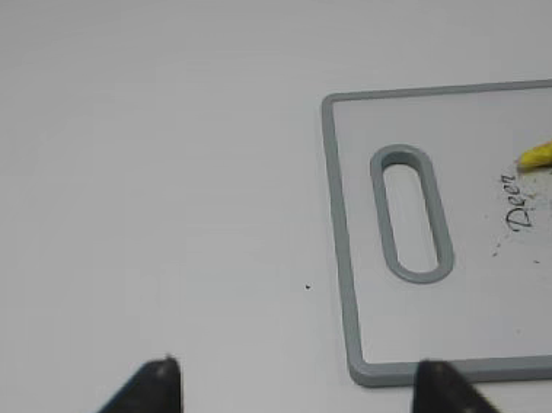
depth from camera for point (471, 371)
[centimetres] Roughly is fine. approx. 37 centimetres
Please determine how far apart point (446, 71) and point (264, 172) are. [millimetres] approx. 166 millimetres
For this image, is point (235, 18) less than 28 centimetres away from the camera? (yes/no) no
